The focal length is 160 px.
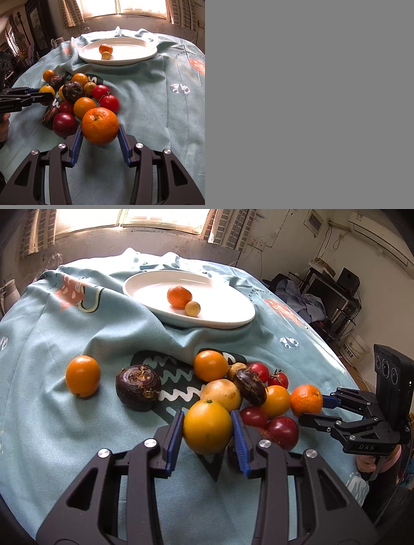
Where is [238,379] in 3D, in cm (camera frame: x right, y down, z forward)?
(2.9, 0.6, 14.5)

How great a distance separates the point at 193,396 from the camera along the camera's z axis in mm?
165

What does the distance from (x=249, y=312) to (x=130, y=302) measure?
208 mm

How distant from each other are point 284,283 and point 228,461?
1.29m

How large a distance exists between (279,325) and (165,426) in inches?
13.38

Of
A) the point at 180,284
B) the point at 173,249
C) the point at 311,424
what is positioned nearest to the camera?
the point at 311,424

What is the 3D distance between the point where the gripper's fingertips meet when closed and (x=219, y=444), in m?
0.03

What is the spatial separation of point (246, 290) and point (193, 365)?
15.29 inches

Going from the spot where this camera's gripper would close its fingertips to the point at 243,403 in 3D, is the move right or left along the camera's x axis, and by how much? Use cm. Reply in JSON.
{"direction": "right", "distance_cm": 3.9}

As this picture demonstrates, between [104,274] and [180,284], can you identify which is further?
[180,284]

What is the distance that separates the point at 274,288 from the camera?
1043 mm

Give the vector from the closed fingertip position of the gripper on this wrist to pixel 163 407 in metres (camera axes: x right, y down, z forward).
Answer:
(-0.042, -0.001, 0.016)

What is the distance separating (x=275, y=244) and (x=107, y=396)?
5.154 feet

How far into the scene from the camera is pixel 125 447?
0.352 ft

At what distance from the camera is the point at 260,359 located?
0.22m

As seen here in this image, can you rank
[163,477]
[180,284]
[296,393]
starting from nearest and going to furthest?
[163,477]
[296,393]
[180,284]

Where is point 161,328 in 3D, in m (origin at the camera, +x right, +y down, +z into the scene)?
(-0.048, -0.048, 0.160)

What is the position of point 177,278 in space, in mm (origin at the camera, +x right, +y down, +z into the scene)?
(-72, -232, 333)

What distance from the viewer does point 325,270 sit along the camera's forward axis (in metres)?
0.87

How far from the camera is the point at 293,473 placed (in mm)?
62

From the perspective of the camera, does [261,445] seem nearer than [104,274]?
Yes

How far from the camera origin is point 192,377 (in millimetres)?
181

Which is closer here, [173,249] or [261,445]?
[261,445]

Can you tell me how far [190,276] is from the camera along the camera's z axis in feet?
1.14

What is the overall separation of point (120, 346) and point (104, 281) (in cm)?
21.4

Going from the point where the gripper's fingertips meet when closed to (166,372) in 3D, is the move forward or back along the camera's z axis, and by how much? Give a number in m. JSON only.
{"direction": "forward", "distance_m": 0.046}

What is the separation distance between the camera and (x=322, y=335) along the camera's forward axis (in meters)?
0.85
